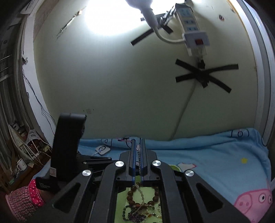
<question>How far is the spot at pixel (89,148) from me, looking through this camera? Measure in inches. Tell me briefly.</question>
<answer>It's roughly 21.3in from the lens.</answer>
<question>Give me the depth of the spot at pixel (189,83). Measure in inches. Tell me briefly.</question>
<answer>Its depth is about 11.4in.</answer>
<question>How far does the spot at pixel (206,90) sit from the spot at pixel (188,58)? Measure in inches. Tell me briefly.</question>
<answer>~4.5in</answer>
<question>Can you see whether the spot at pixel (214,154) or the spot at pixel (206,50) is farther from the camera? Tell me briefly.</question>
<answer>The spot at pixel (214,154) is further.</answer>
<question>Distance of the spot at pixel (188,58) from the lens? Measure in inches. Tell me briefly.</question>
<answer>I'd estimate 10.0in.</answer>
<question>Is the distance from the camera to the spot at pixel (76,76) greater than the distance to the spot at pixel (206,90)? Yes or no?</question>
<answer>yes</answer>
